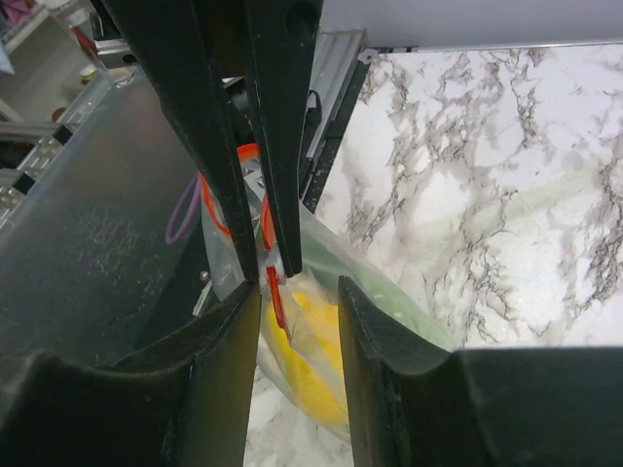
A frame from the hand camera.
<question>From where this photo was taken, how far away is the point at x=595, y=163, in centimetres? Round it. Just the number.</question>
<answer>40</answer>
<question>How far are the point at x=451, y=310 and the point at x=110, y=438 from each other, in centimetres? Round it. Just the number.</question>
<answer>36</answer>
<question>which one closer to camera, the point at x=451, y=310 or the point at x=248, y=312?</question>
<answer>point at x=248, y=312</answer>
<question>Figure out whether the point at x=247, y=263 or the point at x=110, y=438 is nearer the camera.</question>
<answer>point at x=110, y=438</answer>
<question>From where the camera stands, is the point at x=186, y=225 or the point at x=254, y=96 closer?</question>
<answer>point at x=254, y=96</answer>
